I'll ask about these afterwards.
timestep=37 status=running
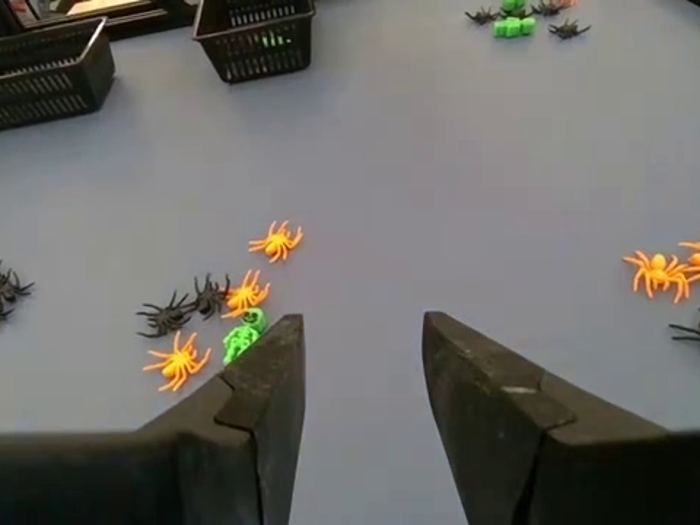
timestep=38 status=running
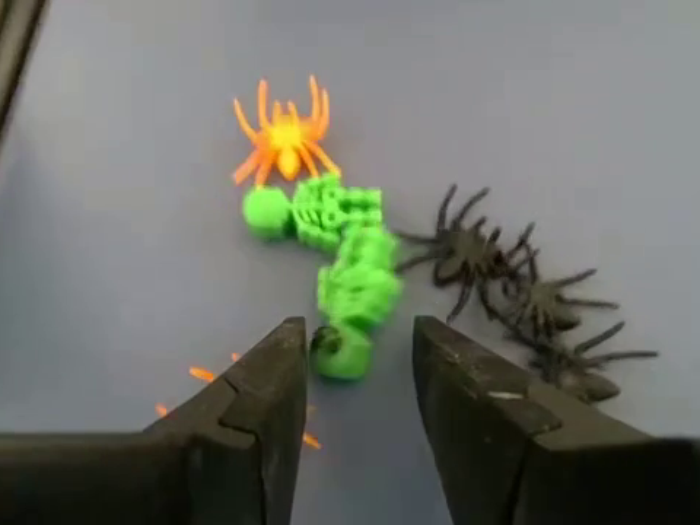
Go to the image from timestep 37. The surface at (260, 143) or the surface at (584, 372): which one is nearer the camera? Looks like the surface at (584, 372).
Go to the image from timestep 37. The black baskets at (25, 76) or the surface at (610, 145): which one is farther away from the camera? The black baskets at (25, 76) is further away.
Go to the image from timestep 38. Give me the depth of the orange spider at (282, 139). Depth: 12.8 cm.
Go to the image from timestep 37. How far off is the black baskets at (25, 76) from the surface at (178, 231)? It's about 24.5 cm.
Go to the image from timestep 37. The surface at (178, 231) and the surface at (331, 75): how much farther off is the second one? The surface at (331, 75) sits 12.2 cm further back.
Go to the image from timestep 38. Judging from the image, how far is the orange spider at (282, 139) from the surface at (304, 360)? 6.6 cm
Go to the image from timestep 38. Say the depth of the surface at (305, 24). About 15.3 cm from the camera.
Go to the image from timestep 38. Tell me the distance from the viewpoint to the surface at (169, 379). It's roughly 11.1 cm from the lens.
